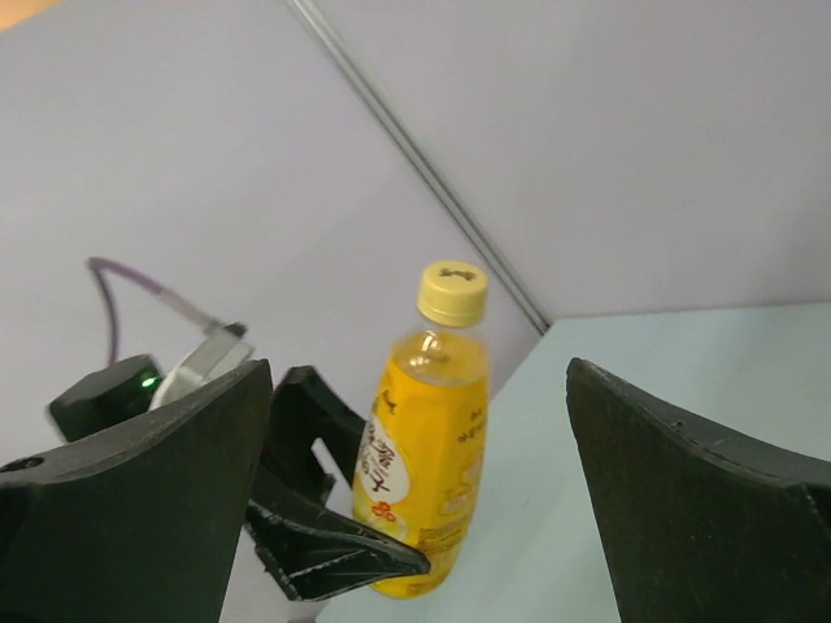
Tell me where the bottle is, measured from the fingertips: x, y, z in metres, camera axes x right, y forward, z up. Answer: [0.002, 0.102, -0.047]
